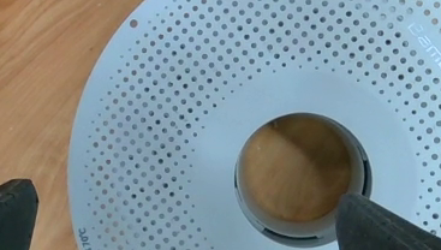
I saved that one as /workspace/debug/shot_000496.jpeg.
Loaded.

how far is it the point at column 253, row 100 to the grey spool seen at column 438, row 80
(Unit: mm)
72 mm.
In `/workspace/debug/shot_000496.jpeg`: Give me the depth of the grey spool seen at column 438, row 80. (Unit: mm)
207 mm.
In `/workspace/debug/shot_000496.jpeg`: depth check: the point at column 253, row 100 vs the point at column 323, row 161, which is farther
The point at column 323, row 161.
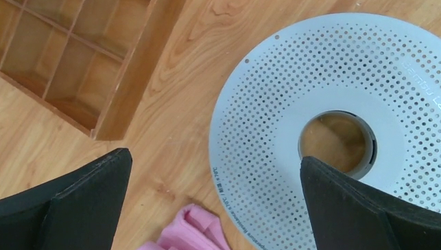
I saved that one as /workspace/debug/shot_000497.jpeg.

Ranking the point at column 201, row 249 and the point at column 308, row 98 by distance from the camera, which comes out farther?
The point at column 201, row 249.
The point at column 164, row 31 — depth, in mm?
327 mm.
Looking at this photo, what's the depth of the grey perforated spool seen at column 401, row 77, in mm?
205 mm.
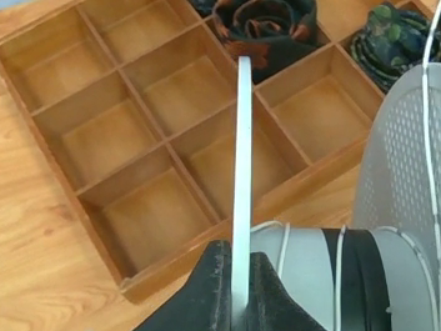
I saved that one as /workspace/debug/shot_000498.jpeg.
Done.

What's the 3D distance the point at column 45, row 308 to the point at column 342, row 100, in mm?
312 mm.
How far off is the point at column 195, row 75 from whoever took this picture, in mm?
513 mm.
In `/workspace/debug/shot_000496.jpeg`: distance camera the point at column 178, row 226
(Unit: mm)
216 mm.
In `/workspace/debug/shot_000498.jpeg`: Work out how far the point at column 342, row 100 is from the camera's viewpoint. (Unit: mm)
491 mm.
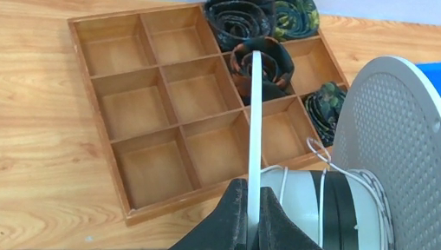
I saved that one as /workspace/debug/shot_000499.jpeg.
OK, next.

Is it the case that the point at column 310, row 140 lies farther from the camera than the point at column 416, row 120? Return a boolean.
True
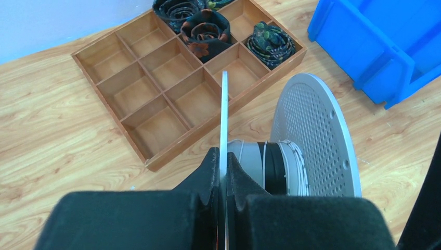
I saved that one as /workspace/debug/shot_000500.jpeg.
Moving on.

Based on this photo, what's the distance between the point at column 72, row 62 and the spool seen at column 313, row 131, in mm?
497 mm.
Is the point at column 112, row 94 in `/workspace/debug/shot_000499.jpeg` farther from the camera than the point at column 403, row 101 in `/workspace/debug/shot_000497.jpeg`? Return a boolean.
True
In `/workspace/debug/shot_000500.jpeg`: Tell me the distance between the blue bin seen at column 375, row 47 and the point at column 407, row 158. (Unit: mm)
198 mm.
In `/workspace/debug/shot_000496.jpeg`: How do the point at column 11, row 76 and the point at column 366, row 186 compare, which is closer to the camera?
The point at column 366, row 186.
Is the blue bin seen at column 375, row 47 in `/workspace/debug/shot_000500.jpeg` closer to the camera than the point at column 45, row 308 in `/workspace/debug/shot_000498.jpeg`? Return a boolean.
True
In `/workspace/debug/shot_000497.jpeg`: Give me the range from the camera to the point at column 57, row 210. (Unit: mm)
81 mm.
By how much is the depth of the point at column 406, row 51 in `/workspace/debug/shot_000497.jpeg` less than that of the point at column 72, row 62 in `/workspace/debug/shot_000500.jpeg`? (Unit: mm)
250 mm.
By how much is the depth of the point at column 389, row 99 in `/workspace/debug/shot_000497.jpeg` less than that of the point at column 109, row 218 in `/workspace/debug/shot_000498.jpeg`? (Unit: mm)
252 mm.
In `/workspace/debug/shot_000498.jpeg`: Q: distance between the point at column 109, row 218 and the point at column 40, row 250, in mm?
63 mm.
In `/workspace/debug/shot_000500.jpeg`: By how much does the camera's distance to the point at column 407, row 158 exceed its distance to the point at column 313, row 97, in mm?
230 mm.
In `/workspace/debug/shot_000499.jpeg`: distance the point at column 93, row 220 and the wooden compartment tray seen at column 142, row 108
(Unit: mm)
154 mm.
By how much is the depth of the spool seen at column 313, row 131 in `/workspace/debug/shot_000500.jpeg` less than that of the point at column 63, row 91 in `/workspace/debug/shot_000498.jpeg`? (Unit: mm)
363 mm.
